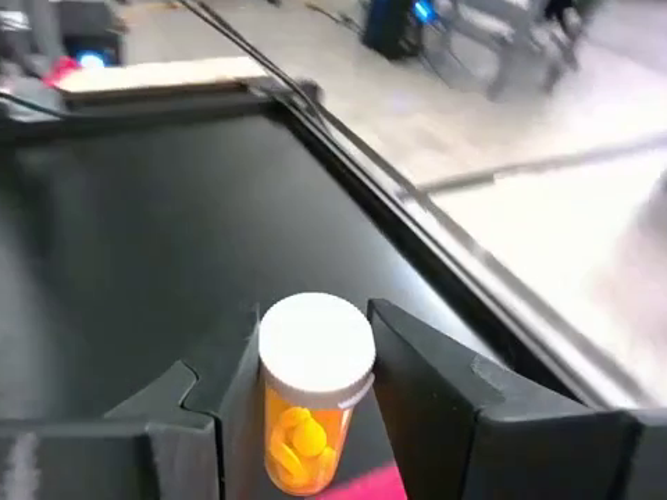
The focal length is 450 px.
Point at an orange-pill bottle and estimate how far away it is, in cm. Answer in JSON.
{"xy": [314, 332], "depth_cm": 9.5}
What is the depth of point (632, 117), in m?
2.813
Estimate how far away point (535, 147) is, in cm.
236.8
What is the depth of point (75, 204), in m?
0.433
